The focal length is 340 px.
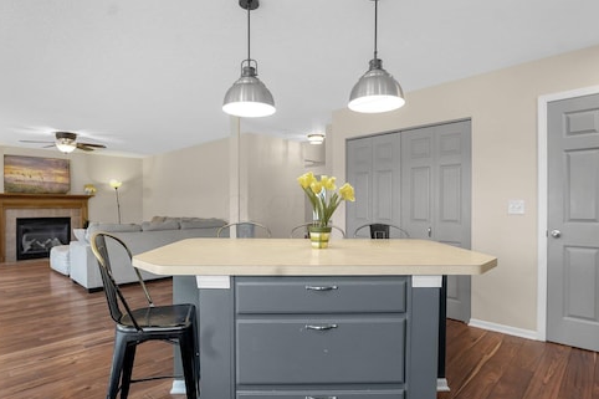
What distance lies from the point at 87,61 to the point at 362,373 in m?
3.35

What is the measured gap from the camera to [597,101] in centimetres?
262

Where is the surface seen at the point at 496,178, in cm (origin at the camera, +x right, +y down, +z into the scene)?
(182, -19, 310)

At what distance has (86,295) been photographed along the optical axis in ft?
14.0

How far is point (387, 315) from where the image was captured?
4.56 ft

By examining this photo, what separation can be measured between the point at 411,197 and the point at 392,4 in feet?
6.65

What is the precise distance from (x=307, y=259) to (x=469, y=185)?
2.45 m

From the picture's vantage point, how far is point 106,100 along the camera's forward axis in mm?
4155

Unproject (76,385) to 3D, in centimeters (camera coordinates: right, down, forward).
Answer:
(-139, 116, 209)

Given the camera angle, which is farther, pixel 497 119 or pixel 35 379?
pixel 497 119

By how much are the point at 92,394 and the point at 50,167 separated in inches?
284

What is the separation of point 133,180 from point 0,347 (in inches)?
256

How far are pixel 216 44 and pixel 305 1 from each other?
90 centimetres

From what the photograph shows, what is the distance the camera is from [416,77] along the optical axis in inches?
131

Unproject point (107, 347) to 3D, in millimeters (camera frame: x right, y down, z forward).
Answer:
(-1533, 1183, 2685)

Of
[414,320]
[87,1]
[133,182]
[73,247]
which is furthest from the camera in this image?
[133,182]

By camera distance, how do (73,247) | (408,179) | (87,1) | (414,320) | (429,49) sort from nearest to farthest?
(414,320), (87,1), (429,49), (408,179), (73,247)

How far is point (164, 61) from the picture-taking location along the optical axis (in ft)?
10.1

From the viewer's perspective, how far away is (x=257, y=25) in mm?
2450

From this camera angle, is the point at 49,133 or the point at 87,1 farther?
the point at 49,133

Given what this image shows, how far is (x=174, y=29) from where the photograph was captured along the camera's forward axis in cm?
251

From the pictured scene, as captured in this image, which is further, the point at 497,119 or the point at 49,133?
the point at 49,133

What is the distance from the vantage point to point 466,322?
128 inches
